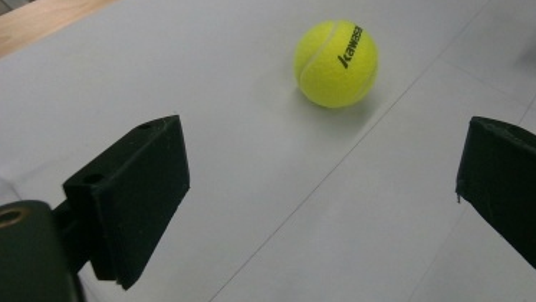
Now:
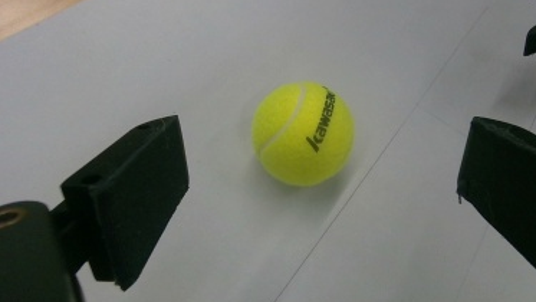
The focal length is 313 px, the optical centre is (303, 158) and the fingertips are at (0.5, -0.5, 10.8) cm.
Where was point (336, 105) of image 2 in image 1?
[363, 34]
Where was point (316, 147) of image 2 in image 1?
[346, 64]
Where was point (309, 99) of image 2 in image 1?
[341, 28]
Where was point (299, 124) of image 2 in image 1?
[332, 45]
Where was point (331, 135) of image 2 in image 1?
[358, 55]
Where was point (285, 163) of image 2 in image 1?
[320, 78]
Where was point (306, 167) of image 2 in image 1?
[338, 82]
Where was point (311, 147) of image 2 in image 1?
[341, 64]
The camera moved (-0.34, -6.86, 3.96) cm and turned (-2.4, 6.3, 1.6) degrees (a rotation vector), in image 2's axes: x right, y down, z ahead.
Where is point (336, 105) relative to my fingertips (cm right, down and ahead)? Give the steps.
In image 1: (363, 34)
Lens distortion: small
Corrected for the turn = (363, 34) rotated by (2.4, -6.3, -1.6) degrees = (325, 19)
Shift in y = 19 - 105 = -86 px
Pixels from centre = 19 - 158 = -139 px
Depth = (focal length * move down - pixels from centre * move ahead) / shift = (313 * (-6.86) - (-139) * 3.96) / (-86) = (-2147.18 - (-550.44)) / (-86) = -1596.74 / (-86) = 18.6 cm
Right of the camera = (x - centre x) * depth / focal length = (336 - 303) * 18.6 / 313 = 2.0 cm
Down from the camera = (y - centre y) * depth / focal length = (105 - 158) * 18.6 / 313 = -3.1 cm
Offset = (right, down, depth) - fingertips = (2.0, -3.1, 18.6) - (0.5, -0.5, 10.8) = (1.5, -2.6, 7.8) cm
Between the fingers? no
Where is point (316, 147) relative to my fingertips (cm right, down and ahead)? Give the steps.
In image 1: (346, 64)
Lens distortion: small
Corrected for the turn = (346, 64) rotated by (2.4, -6.3, -1.6) degrees = (309, 50)
Shift in y = 50 - 147 = -97 px
Pixels from centre = 50 - 158 = -108 px
Depth = (focal length * move down - pixels from centre * move ahead) / shift = (313 * (-6.86) - (-108) * 3.96) / (-97) = (-2147.18 - (-427.68)) / (-97) = -1719.5 / (-97) = 17.7 cm
Right of the camera = (x - centre x) * depth / focal length = (316 - 303) * 17.7 / 313 = 0.7 cm
Down from the camera = (y - centre y) * depth / focal length = (147 - 158) * 17.7 / 313 = -0.6 cm
Offset = (right, down, depth) - fingertips = (0.7, -0.6, 17.7) - (0.5, -0.5, 10.8) = (0.2, -0.1, 6.9) cm
Between the fingers? no
